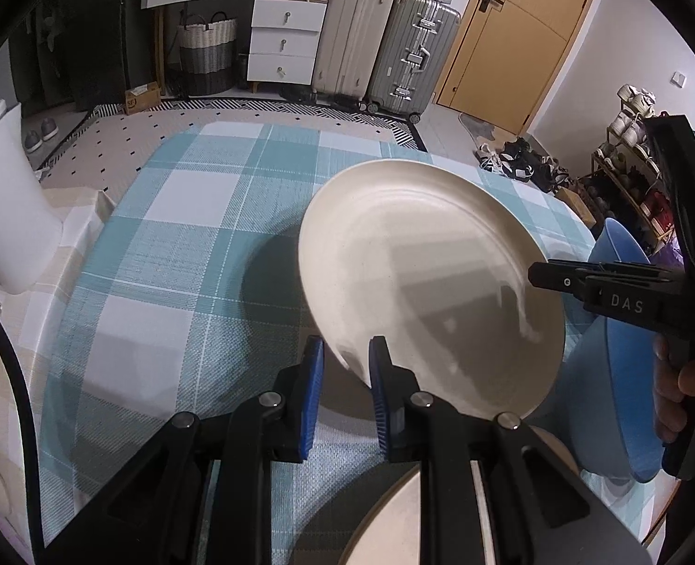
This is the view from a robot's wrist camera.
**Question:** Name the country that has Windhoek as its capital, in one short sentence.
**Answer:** Windhoek is the capital of Namibia.

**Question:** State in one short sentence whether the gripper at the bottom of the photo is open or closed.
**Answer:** The gripper is open, with a gap between its two fingers.

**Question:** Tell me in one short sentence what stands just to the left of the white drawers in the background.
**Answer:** A two-tone basket stands just to the left of the white drawers.

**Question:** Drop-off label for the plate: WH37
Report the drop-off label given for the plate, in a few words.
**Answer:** Label WH37

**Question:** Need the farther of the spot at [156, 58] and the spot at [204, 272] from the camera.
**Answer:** The spot at [156, 58].

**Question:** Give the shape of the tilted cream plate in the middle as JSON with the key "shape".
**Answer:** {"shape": "round"}

